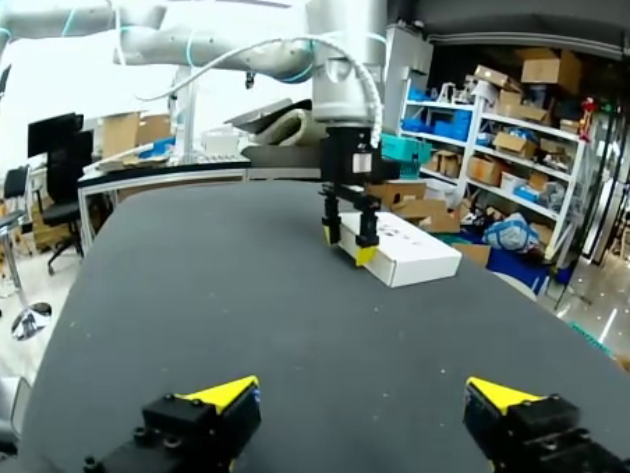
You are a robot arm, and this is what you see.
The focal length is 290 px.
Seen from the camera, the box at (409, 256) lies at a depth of forty-one centimetres.
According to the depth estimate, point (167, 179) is one hundred thirty-five centimetres from the camera.
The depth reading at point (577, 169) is one hundred sixty-two centimetres.
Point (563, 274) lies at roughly one hundred eighty-five centimetres from the camera.
